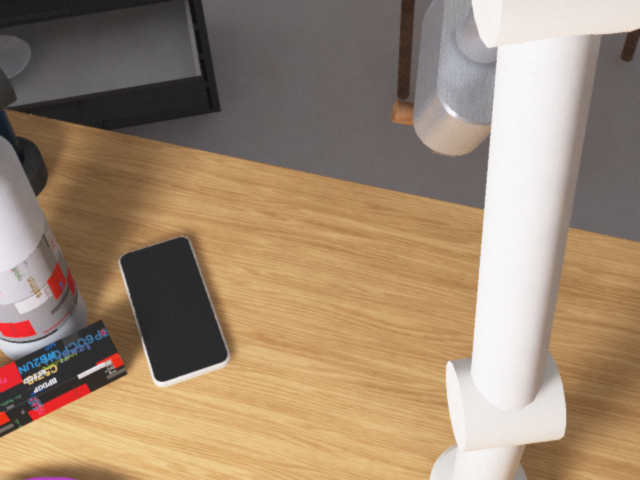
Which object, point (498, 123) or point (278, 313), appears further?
point (278, 313)

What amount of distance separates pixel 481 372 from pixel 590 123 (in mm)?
1679

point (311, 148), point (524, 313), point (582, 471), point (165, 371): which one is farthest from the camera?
point (311, 148)

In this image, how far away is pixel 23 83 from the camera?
1933 mm

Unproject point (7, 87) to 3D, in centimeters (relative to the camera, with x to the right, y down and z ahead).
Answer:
(-29.1, -14.2, 91.2)

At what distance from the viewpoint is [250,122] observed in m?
2.222

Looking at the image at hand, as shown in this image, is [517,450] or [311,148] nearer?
[517,450]

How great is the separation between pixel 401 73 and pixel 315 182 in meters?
1.211

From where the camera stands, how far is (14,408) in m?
0.848

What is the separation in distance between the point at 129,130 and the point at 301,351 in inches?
55.86

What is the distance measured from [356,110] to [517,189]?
68.91 inches

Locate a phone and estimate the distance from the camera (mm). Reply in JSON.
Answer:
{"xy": [173, 311], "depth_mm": 929}

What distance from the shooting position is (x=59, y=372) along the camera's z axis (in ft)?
2.834

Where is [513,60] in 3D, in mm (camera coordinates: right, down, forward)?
(90, -83, 454)

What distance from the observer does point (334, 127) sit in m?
2.205

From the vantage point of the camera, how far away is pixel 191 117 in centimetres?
223.6

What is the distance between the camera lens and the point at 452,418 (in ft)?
2.234

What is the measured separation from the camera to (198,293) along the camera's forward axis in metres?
0.940
